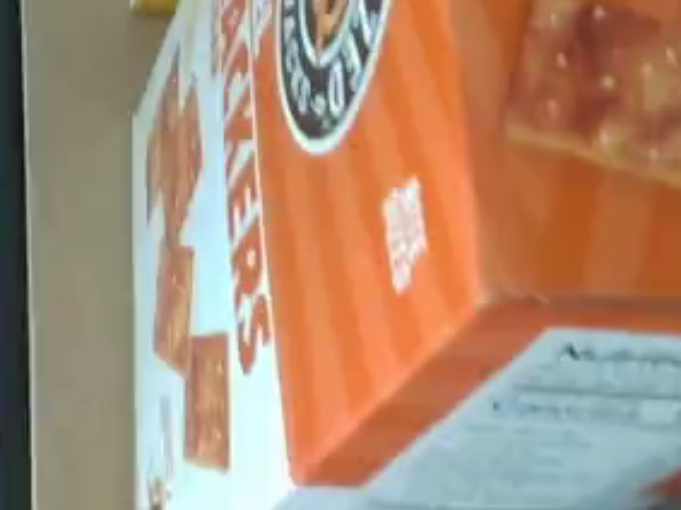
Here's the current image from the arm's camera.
Give me the depth of pixel (203, 152).
(1) 1104 millimeters
(2) 297 millimeters
(3) 572 millimeters
=> 2
Give the depth of pixel (597, 335) relative to the camera.
(1) 176 millimeters
(2) 343 millimeters
=> 1
Give the 3D distance separating pixel (95, 371) and pixel (203, 152).
(1) 194 millimeters
(2) 93 millimeters
=> 2
Determine the additional camera distance of pixel (95, 371) over pixel (626, 203).
(1) 112 millimeters
(2) 196 millimeters
=> 2
Tell me by how much pixel (87, 174) is farther from the camera than pixel (393, 196).
(1) 198 millimeters
(2) 322 millimeters
=> 1
